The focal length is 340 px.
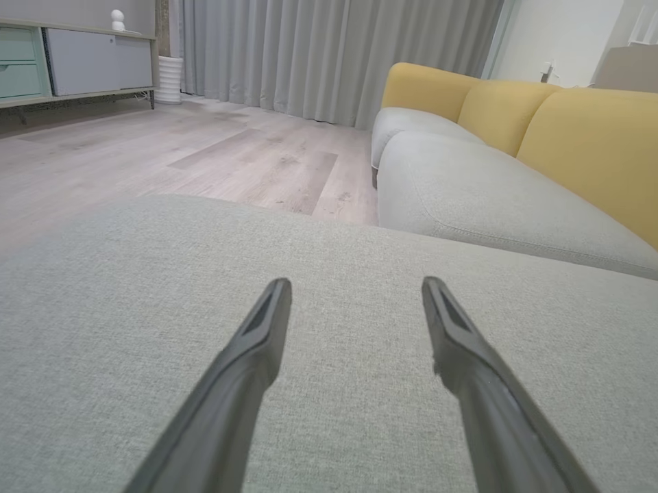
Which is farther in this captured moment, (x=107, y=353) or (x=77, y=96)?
(x=77, y=96)

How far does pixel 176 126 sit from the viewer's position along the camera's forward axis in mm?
2364

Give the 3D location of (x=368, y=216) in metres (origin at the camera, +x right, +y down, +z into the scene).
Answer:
(0.175, -0.134, 1.474)

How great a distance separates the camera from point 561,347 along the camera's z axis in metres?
0.25

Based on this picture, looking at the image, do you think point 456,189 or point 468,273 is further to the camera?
point 456,189

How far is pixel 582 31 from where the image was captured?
1700 millimetres

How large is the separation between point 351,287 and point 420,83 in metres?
2.76

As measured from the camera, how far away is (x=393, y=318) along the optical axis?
0.866 ft

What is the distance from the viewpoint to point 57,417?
0.17 metres

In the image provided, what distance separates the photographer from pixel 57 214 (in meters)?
1.09

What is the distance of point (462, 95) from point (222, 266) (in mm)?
2798

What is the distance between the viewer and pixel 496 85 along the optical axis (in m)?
2.04

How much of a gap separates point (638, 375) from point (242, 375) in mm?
316

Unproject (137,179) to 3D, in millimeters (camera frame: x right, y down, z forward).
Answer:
(-787, -277, 1439)

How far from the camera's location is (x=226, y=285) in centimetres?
27.8

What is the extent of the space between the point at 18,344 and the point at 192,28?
407.2cm

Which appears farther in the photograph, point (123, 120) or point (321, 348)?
point (123, 120)
